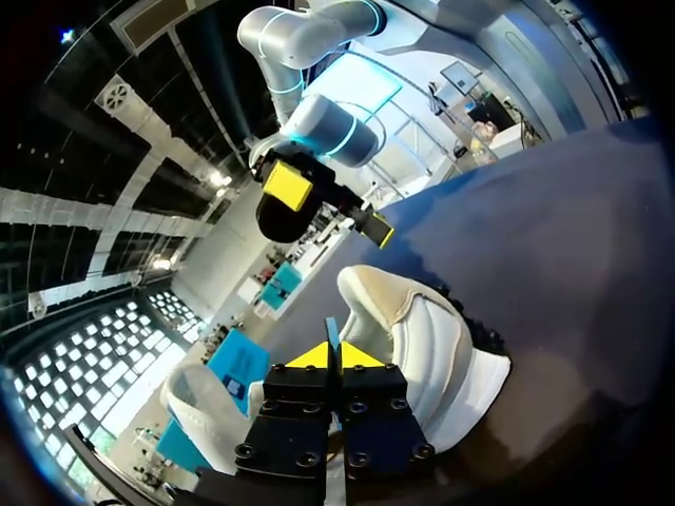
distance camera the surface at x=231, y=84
12.2 ft, roughly.

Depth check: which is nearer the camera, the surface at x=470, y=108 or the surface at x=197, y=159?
The closer one is the surface at x=470, y=108.

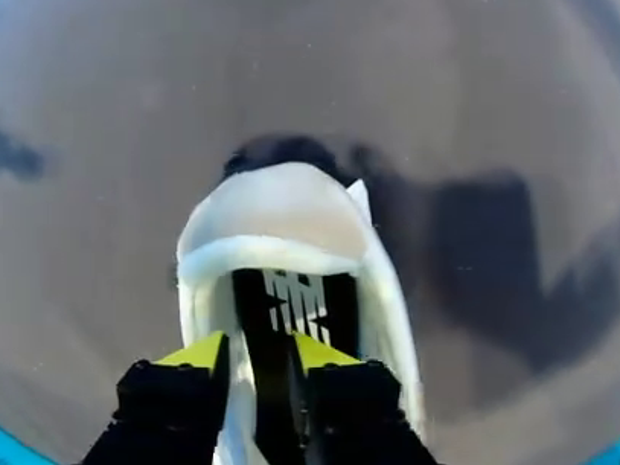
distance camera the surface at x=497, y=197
0.6 ft, roughly.

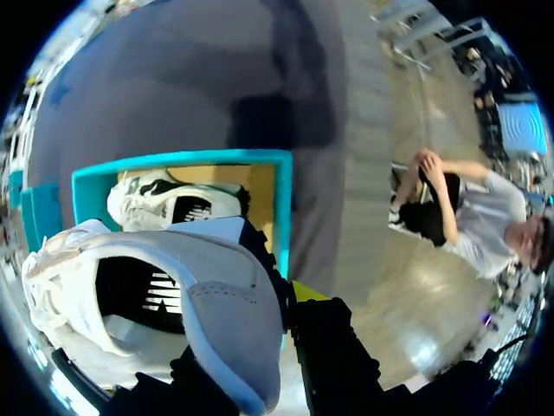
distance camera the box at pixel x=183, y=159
0.6 ft, roughly.

